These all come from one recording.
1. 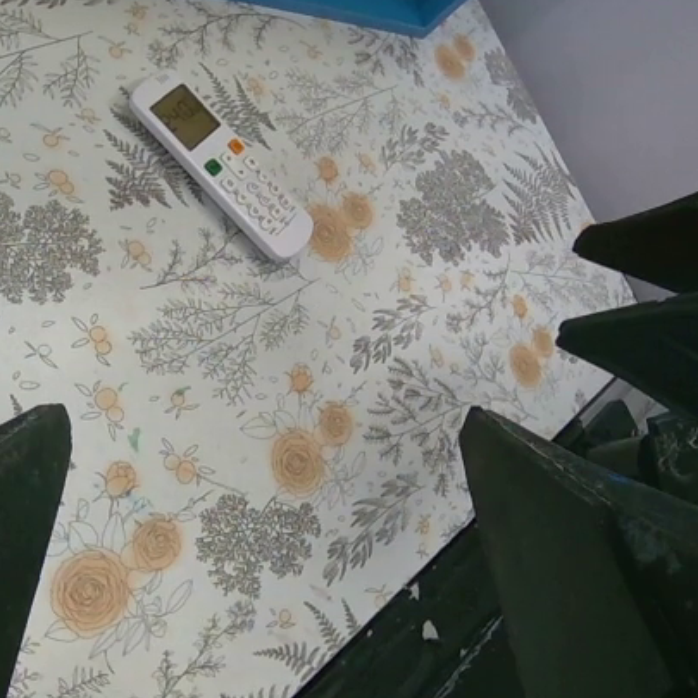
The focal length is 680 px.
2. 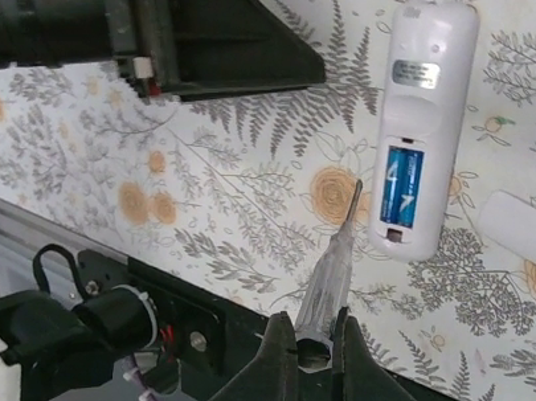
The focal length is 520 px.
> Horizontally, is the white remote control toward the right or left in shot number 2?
Right
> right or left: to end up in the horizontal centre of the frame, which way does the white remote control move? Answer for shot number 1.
Right
